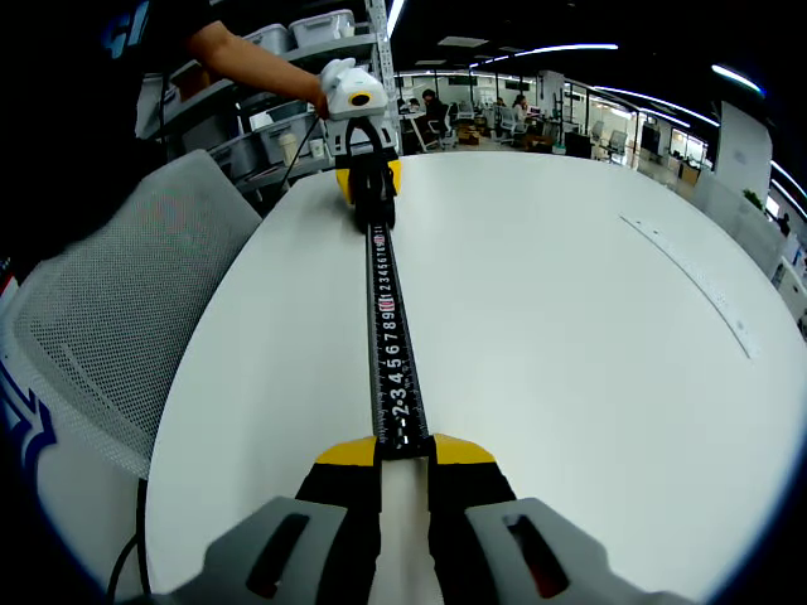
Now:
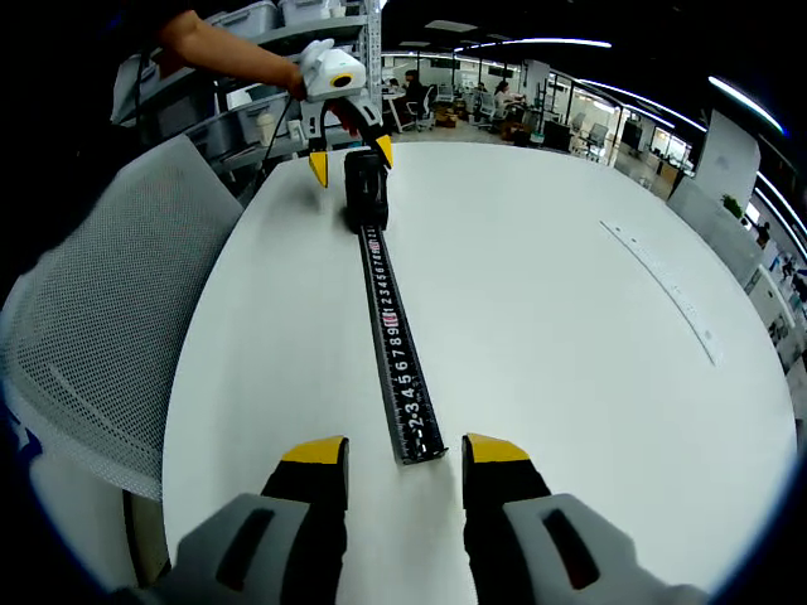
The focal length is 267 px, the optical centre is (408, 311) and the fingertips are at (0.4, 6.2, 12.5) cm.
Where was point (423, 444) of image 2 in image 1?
[405, 434]
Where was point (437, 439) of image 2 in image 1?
[422, 430]
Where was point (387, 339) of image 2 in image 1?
[380, 323]
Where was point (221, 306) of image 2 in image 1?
[231, 308]
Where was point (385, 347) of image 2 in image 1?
[376, 331]
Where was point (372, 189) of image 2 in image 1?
[376, 186]
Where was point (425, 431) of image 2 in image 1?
[410, 420]
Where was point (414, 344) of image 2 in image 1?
[408, 328]
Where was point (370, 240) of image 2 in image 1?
[375, 235]
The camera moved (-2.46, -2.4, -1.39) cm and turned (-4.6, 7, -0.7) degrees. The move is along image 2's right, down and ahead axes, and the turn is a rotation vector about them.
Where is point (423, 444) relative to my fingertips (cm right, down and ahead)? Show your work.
In image 1: (405, 434)
Lens distortion: small
Corrected for the turn = (405, 434) rotated by (4.6, -7, 0.7) degrees = (371, 410)
Disparity in x = 371 - 423 = -52 px
Pixels from centre = 371 - 408 = -37 px
Depth = (focal length · move right - pixels from centre · move ahead) / disparity = (267 · (-2.46) - (-37) · (-1.39)) / (-52) = (-656.82 - 51.43) / (-52) = -708.25 / (-52) = 13.6 cm
Right of the camera ≈ 0.8 cm
Down from the camera ≈ 7.4 cm
From the fingertips = (right, down, depth) - fingertips = (0.8, 7.4, 13.6) - (0.4, 6.2, 12.5) = (0.4, 1.2, 1.1) cm
Between the fingers? maybe
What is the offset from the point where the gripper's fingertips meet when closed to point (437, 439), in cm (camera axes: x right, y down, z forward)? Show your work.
In image 1: (422, 430)
Lens distortion: small
Corrected for the turn = (422, 430) rotated by (4.6, -7, 0.7) degrees = (388, 405)
Disparity in x = 388 - 437 = -49 px
Pixels from centre = 388 - 408 = -20 px
Depth = (focal length · move right - pixels from centre · move ahead) / disparity = (267 · (-2.46) - (-20) · (-1.39)) / (-49) = (-656.82 - 27.8) / (-49) = -684.62 / (-49) = 14.0 cm
Right of the camera ≈ 1.7 cm
Down from the camera ≈ 7.3 cm
From the fingertips = (right, down, depth) - fingertips = (1.7, 7.3, 14.0) - (0.4, 6.2, 12.5) = (1.3, 1.1, 1.5) cm
Between the fingers? maybe
